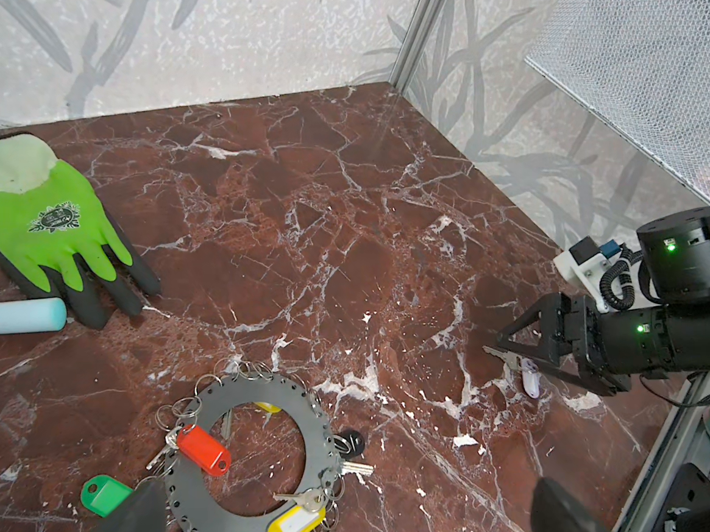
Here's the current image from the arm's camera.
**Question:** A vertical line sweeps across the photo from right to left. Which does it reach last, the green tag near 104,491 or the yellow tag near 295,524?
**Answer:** the green tag

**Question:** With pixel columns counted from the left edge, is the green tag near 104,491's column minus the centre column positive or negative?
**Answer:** negative

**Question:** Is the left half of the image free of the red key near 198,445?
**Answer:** no

